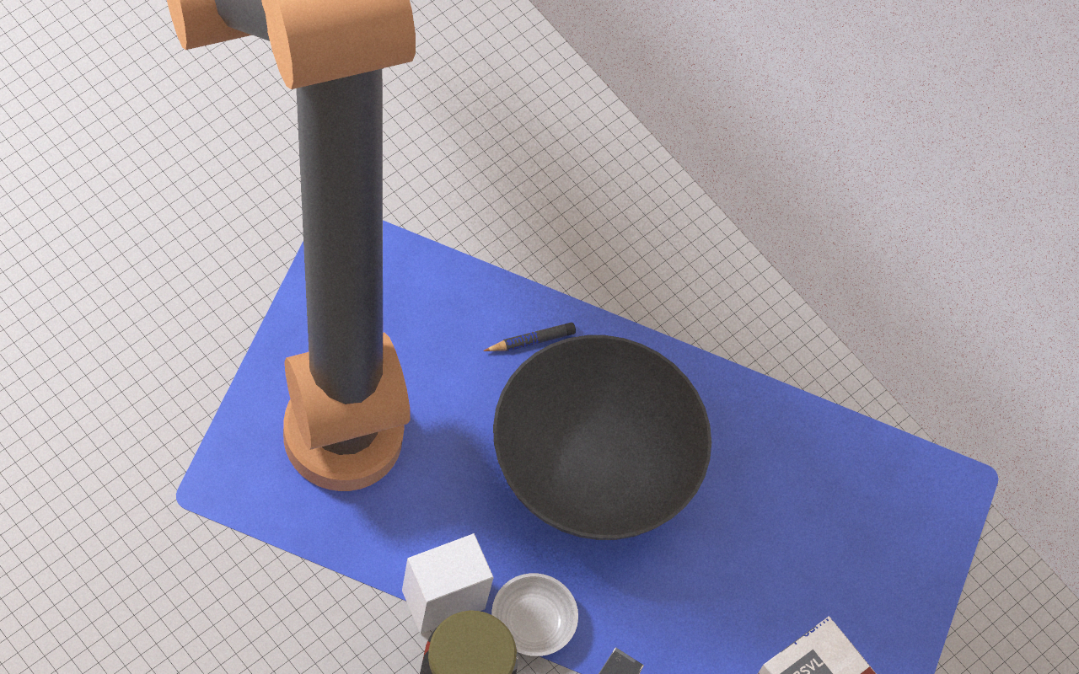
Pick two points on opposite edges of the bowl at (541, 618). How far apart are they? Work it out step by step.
True span ≈ 7.4 cm
Edge pixels: (514, 578), (561, 647)
Span in the image = √((561 − 514)² + (647 − 578)²) = 83 px
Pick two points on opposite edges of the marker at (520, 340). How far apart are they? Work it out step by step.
True span ≈ 8.9 cm
Edge pixels: (484, 350), (575, 327)
Span in the image = √((575 − 484)² + (350 − 327)²) = 94 px
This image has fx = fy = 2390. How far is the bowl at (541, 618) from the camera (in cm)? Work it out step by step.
Depth = focal length × true span ÷ span in the image = 2390 × 7.4 ÷ 83 = 213.1 cm
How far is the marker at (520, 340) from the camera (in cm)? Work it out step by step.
Depth = focal length × true span ÷ span in the image = 2390 × 8.9 ÷ 94 = 226.3 cm
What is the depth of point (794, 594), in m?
2.169
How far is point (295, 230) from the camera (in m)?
2.272
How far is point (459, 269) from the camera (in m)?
2.272
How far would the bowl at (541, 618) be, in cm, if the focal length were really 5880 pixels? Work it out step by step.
Depth = focal length × true span ÷ span in the image = 5880 × 7.4 ÷ 83 = 524.2 cm
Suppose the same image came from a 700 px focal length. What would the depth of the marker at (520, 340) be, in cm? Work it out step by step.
Depth = focal length × true span ÷ span in the image = 700 × 8.9 ÷ 94 = 66.3 cm
